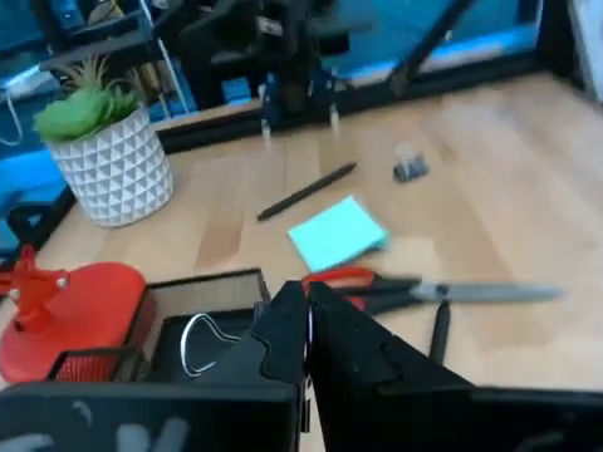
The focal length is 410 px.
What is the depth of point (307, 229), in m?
0.422
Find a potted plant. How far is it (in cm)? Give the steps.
Pixel: (93, 127)
Opposite edges: (60, 168), (147, 116)
Size in the image = √((147 − 60)² + (168 − 116)²) = 101 px
Actual size ≈ 12.4 cm
Distance from the camera = focal length × actual size ÷ size in the image = 410 × 12.4 ÷ 101 = 50.3 cm
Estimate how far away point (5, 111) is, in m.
1.940
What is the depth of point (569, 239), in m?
0.330
